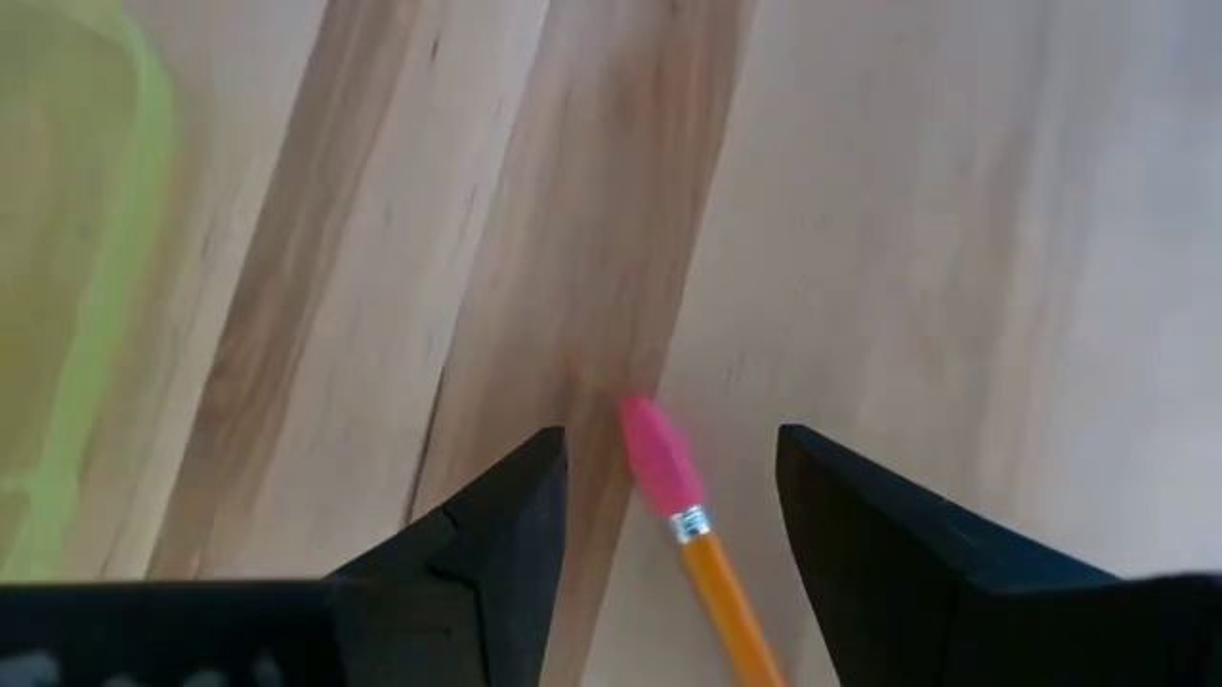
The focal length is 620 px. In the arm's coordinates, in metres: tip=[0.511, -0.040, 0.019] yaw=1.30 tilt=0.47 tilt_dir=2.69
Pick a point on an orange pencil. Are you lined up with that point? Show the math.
Orange pencil: at (659, 460)
Going straight down, the gripper lands at: (668, 445)
Offset right in the picture ≈ -0.001 m
Offset up in the picture ≈ -0.003 m
Picture right, in the arm's axes = (cos(yaw), sin(yaw)) = (cos(1.30), sin(1.30)) = (0.267, 0.964)
Picture up, in the arm's axes = (-sin(yaw), cos(yaw)) = (-0.964, 0.267)
Move = offset right * picture right + offset up * picture up = -0.001 * (0.267, 0.964) + (-0.003) * (-0.964, 0.267) = (0.003, -0.002) m
Target = tip + move = (0.511, -0.040) + (0.003, -0.002) = (0.514, -0.042) m
Distance to move = sqrt(0.003^2 + (-0.002)^2) = 0.004 m
Lined up (within 0.02 m)? 0.004 < 0.02, so yes
